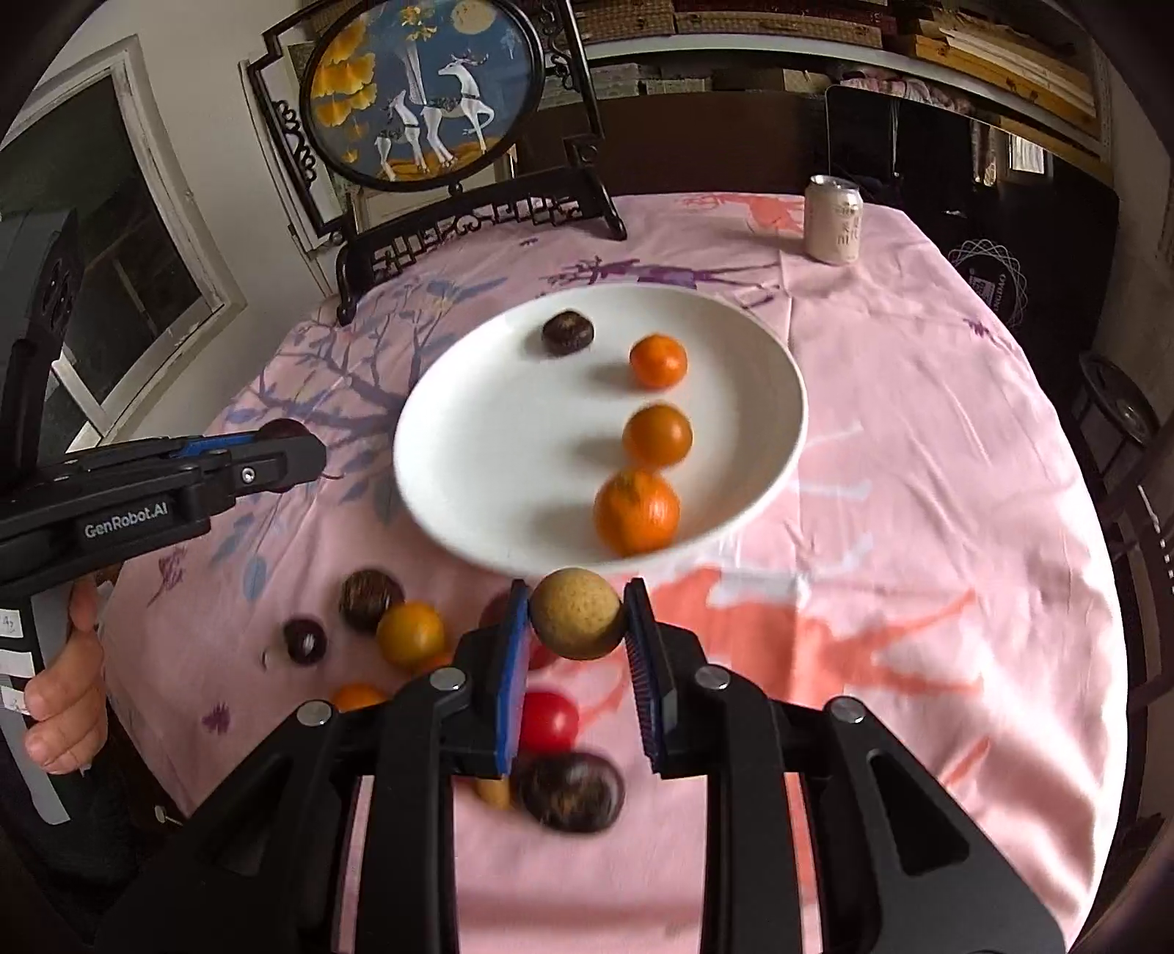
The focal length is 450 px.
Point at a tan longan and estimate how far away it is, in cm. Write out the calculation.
Pixel: (577, 611)
Endpoints: (570, 568), (584, 661)
Size in pixels = √((584 - 570)² + (661 - 568)²) = 94 px
Physical size ≈ 2.5 cm
Depth = focal length · physical size / size in pixels = 450 · 2.5 / 94 = 12.0 cm
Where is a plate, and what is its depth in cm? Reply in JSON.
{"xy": [469, 456], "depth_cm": 28.9}
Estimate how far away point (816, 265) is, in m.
0.39
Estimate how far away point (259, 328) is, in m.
1.09
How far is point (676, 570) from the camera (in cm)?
21.9
